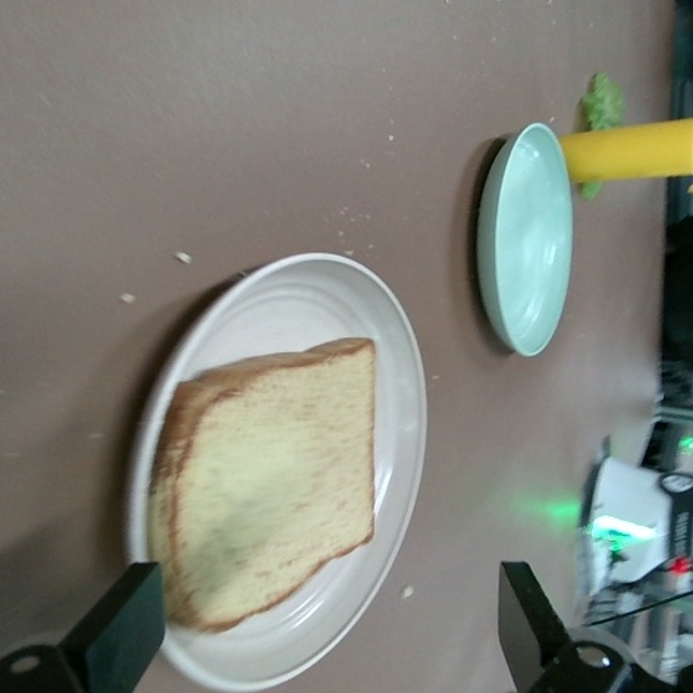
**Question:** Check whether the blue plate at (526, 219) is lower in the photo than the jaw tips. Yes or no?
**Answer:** no

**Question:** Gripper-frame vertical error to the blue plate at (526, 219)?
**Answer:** up by 15.8 cm

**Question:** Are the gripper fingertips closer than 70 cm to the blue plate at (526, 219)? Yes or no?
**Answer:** yes

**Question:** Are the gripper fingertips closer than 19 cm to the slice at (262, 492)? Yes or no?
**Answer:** yes

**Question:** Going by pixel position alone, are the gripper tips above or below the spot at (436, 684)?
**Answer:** above

